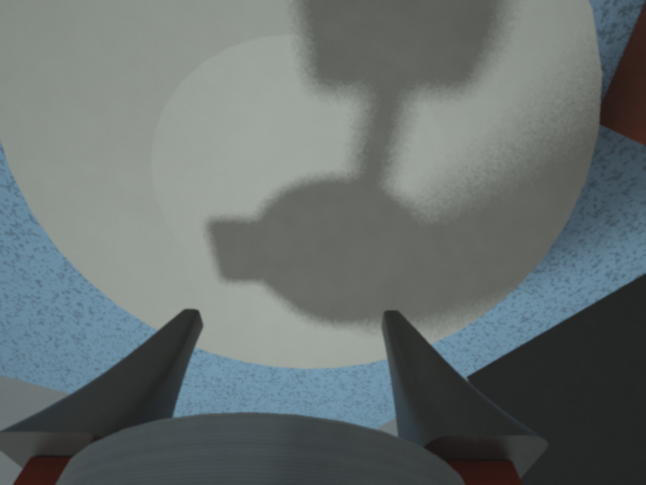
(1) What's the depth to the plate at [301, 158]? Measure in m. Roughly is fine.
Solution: 0.13 m
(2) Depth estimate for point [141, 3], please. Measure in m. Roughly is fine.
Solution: 0.10 m
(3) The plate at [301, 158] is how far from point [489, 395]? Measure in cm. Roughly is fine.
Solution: 60 cm
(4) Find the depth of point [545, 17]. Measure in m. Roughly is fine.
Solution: 0.09 m
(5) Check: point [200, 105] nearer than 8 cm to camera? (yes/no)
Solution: no
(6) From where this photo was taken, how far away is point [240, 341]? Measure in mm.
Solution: 190 mm
